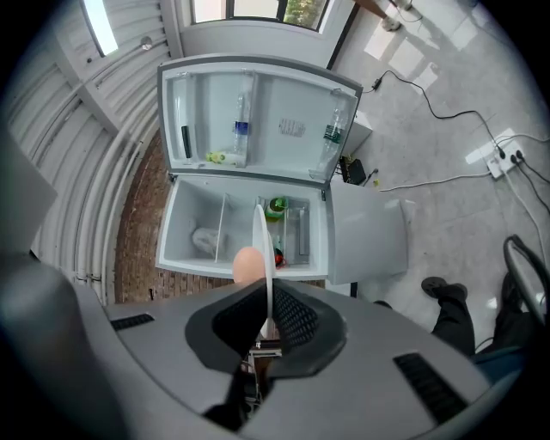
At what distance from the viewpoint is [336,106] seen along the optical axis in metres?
0.35

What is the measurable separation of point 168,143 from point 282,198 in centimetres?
62.7

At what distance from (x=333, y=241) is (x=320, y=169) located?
1.098 feet

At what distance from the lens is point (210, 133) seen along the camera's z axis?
0.42 meters

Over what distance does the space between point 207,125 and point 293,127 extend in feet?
1.07

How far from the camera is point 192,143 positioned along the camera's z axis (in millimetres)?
408

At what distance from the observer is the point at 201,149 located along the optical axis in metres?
0.45

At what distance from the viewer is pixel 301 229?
740mm

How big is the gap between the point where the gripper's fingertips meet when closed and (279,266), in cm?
59.4

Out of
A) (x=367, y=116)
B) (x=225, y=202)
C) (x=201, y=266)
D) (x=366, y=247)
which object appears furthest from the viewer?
(x=367, y=116)

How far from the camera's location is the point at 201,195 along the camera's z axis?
0.78 metres

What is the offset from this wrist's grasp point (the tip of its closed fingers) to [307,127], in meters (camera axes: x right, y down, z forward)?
(0.128, -0.396, 0.320)

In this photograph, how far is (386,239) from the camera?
0.61 meters

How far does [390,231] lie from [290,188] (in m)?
0.67

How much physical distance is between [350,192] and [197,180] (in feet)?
2.66

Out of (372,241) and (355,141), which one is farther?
(355,141)

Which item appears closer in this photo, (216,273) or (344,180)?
(216,273)

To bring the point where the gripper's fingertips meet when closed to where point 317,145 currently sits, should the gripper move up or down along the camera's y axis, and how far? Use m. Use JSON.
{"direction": "up", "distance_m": 0.347}

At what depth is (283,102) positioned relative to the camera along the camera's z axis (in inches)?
14.41

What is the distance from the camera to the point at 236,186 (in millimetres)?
672

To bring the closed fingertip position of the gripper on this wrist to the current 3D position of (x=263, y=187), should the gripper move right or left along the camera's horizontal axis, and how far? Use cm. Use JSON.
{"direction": "left", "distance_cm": 5.6}

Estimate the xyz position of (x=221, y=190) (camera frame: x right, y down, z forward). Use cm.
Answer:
(-31.0, -16.0, 70.7)

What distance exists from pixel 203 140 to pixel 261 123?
9.38 inches

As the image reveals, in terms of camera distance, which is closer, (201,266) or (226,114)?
(226,114)

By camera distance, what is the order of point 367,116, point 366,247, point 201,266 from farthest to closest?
1. point 367,116
2. point 366,247
3. point 201,266

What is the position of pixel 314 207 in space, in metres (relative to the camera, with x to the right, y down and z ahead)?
(0.221, -0.059, 0.703)

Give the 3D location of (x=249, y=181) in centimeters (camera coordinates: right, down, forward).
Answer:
(-12.7, -18.0, 62.4)
